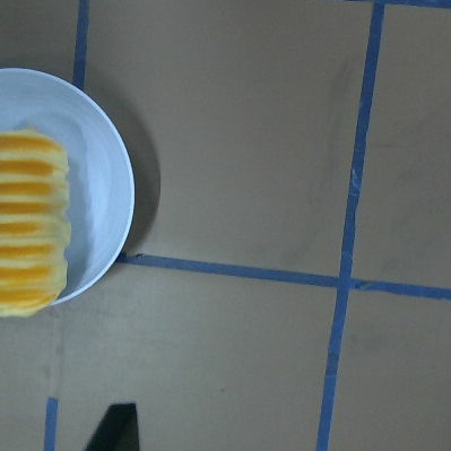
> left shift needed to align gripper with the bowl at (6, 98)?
yes
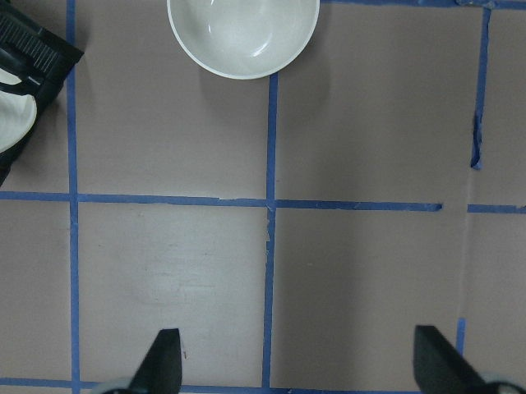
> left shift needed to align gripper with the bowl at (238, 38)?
yes
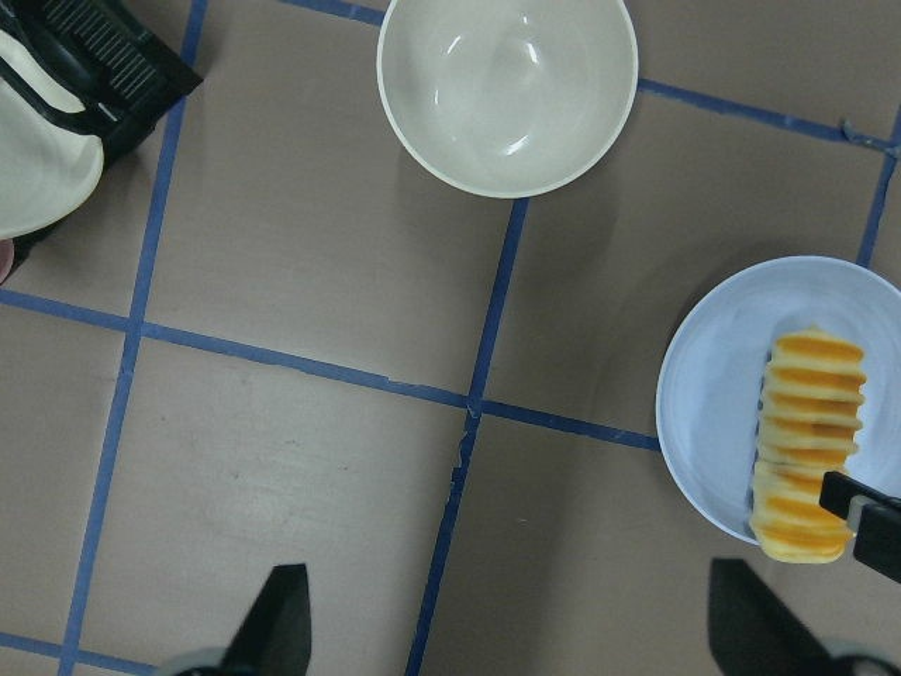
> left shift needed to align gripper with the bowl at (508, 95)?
no
